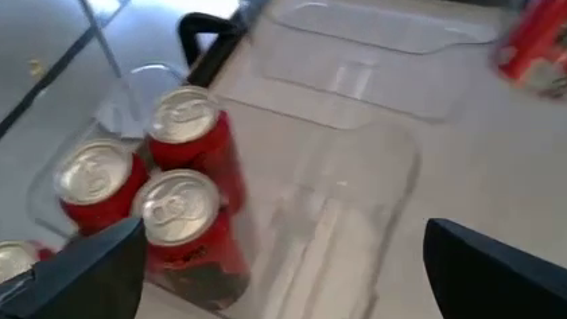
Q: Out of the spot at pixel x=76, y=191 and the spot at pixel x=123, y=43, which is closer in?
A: the spot at pixel x=76, y=191
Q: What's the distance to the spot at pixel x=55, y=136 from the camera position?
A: roughly 162.4 cm
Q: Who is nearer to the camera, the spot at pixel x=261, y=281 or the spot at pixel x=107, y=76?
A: the spot at pixel x=261, y=281
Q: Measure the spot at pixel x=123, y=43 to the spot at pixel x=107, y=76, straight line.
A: roughly 20.8 cm
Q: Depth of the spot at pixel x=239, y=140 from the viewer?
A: roughly 45.7 cm
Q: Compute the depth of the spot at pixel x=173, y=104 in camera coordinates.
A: roughly 31.6 cm
